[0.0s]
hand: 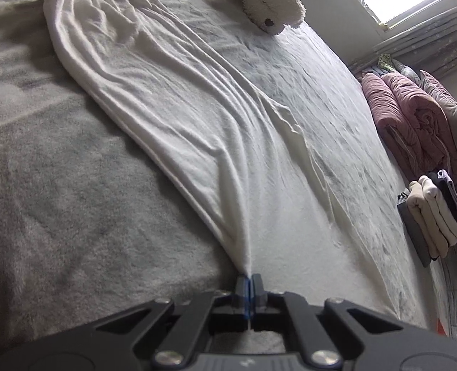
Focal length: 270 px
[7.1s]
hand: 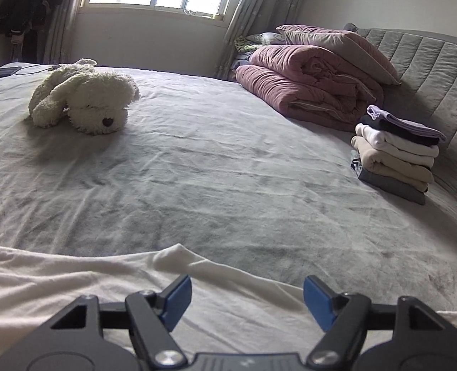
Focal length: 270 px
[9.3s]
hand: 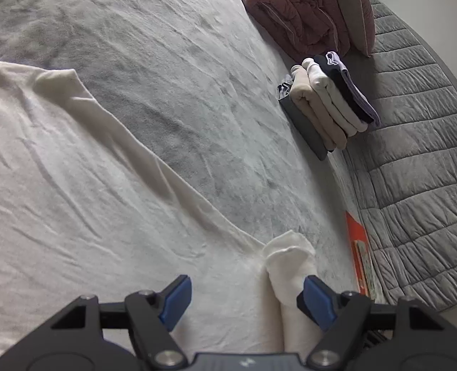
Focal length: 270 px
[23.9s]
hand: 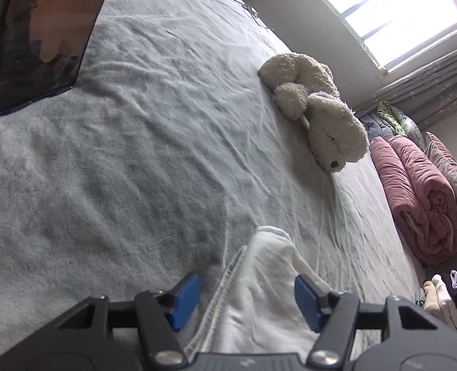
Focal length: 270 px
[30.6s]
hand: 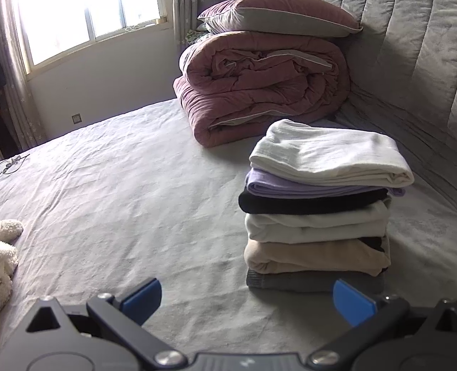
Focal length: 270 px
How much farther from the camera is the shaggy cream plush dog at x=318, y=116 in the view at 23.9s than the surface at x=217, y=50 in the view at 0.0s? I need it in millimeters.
162 millimeters.
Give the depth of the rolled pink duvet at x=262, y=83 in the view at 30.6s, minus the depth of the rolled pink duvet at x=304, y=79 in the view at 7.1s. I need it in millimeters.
-224 millimeters.
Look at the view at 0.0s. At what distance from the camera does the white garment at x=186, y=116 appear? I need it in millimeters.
186 millimeters.
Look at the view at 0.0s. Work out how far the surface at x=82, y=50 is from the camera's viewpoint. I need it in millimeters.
146 millimeters.
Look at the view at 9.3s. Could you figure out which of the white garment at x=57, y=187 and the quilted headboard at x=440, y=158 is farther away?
The quilted headboard.
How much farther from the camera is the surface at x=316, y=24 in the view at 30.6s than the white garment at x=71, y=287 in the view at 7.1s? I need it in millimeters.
469 millimeters.
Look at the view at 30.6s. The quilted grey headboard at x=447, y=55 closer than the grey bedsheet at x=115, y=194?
Yep.
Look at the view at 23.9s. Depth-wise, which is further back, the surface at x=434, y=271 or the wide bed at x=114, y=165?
The surface at x=434, y=271.
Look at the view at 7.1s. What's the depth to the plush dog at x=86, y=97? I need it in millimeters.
397 millimeters.
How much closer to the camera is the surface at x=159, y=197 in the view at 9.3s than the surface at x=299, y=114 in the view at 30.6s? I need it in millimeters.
573 millimeters.
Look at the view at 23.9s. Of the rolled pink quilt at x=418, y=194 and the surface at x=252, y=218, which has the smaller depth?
The surface at x=252, y=218.
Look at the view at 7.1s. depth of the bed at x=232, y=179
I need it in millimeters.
383 millimeters.
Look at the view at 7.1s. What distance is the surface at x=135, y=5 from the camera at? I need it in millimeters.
1929 millimeters.
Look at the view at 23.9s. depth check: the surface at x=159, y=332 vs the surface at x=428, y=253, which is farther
The surface at x=428, y=253.
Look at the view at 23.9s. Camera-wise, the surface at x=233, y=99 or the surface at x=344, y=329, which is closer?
The surface at x=344, y=329.
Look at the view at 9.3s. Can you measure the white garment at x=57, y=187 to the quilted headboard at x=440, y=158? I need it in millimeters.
1049 millimeters.
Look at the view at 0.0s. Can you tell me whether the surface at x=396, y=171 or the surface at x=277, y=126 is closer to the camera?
The surface at x=277, y=126.
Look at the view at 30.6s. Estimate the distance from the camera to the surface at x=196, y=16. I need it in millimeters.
1790 millimeters.
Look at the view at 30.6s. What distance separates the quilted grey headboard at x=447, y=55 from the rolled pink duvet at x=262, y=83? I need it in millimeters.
500 millimeters.
